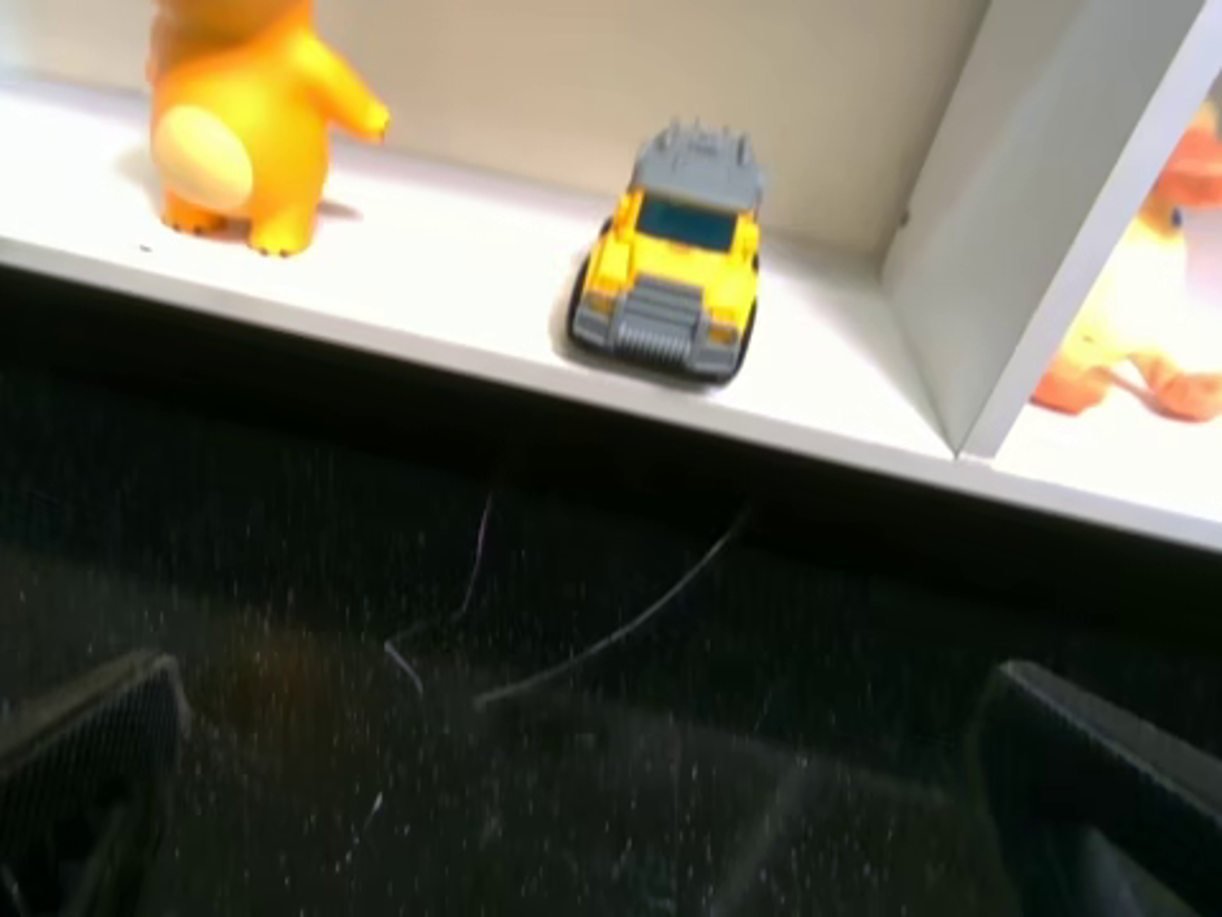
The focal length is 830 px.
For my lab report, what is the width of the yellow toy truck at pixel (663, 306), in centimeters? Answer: 5.3
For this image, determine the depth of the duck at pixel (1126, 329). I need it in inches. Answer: 12.8
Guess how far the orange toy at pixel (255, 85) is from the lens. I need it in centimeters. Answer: 28.5
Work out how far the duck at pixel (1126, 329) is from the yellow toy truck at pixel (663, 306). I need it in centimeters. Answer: 20.2
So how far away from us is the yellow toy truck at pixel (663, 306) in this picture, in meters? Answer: 0.267
